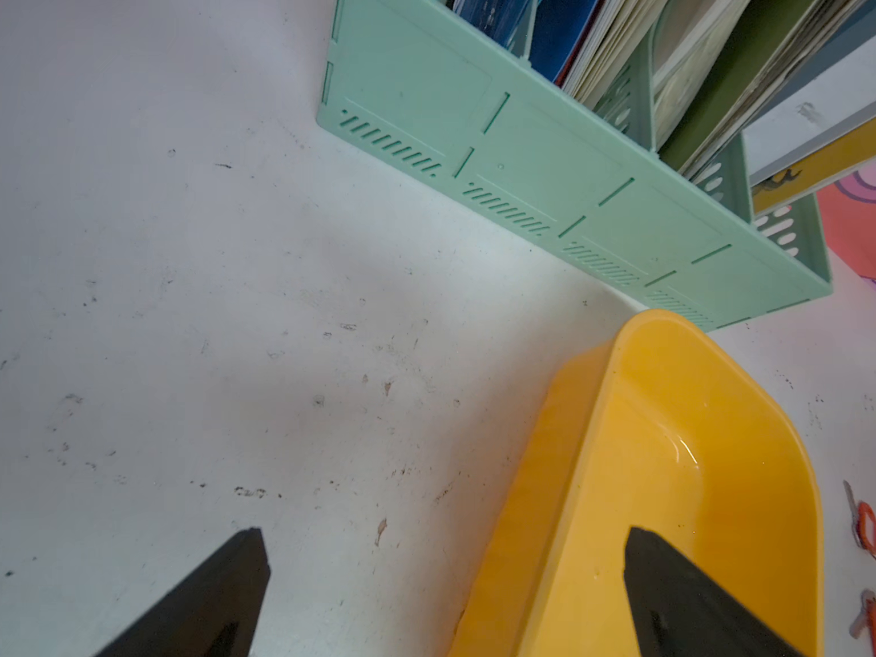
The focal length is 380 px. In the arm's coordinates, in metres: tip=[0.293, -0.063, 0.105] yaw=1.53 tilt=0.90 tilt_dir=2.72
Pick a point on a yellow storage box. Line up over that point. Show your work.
Yellow storage box: at (663, 448)
Where the gripper would land: (355, 522)
Gap right in the image ≈ 0.210 m
Gap up in the image ≈ 0.037 m
Image right, in the arm's axes = (cos(yaw), sin(yaw)) = (cos(1.53), sin(1.53)) = (0.041, 0.999)
Image up, in the arm's axes = (-sin(yaw), cos(yaw)) = (-0.999, 0.041)
Move = gap right × image right + gap up × image up = 0.210 × (0.041, 0.999) + 0.037 × (-0.999, 0.041) = (-0.028, 0.211) m
Goal = tip + move = (0.293, -0.063) + (-0.028, 0.211) = (0.265, 0.148) m
Length of the move = √((-0.028)² + 0.211²) = 0.213 m
Lined up before the move (within 0.02 m)? 0.213 ≥ 0.02, so no
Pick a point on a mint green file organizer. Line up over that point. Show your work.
Mint green file organizer: at (446, 105)
Where the gripper would land: (355, 522)
Gap right in the image ≈ 0.019 m
Gap up in the image ≈ 0.182 m
Image right, in the arm's axes = (cos(yaw), sin(yaw)) = (cos(1.53), sin(1.53)) = (0.041, 0.999)
Image up, in the arm's axes = (-sin(yaw), cos(yaw)) = (-0.999, 0.041)
Move = gap right × image right + gap up × image up = 0.019 × (0.041, 0.999) + 0.182 × (-0.999, 0.041) = (-0.181, 0.026) m
Goal = tip + move = (0.293, -0.063) + (-0.181, 0.026) = (0.112, -0.037) m
Length of the move = √((-0.181)² + 0.026²) = 0.183 m
Lined up before the move (within 0.02 m)? 0.183 ≥ 0.02, so no
